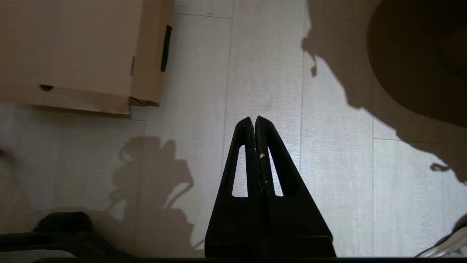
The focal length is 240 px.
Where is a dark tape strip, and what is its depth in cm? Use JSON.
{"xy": [166, 48], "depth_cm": 57.0}
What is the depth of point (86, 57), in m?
0.484
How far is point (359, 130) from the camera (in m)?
0.657
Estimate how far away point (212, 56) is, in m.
0.646
